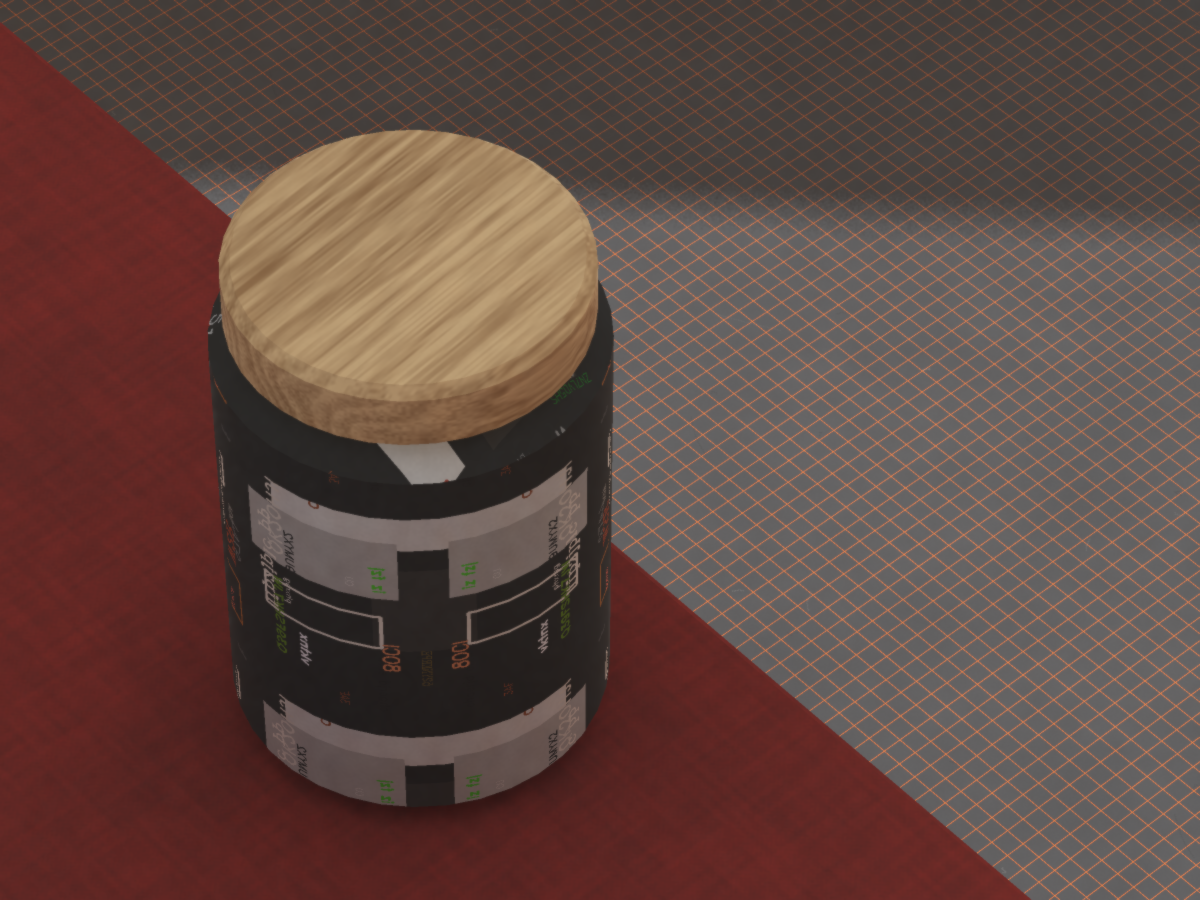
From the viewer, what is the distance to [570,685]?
89.3 centimetres

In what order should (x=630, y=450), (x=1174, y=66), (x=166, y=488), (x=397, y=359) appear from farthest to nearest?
(x=1174, y=66) > (x=630, y=450) > (x=166, y=488) > (x=397, y=359)

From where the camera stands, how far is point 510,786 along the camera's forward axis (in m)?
0.90

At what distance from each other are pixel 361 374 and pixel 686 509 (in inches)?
43.44

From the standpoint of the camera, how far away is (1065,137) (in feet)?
6.77

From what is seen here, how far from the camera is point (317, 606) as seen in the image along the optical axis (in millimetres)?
861

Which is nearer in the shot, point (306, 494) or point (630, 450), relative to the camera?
point (306, 494)

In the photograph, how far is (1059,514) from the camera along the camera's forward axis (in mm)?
1920

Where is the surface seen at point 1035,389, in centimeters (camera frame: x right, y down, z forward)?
(17.8, -2.5, 196.6)

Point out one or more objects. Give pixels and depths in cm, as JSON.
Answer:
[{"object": "jar", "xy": [414, 466], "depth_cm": 83.0}]

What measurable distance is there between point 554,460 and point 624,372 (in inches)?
44.46

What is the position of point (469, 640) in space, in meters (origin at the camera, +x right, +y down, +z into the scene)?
(-0.023, 0.034, 0.864)

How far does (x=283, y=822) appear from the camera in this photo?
0.90 m

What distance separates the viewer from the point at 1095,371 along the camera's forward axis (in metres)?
1.97

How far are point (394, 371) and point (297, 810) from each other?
0.12 meters

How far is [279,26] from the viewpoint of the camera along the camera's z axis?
2108 millimetres

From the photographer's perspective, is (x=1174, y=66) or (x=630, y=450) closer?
(x=630, y=450)
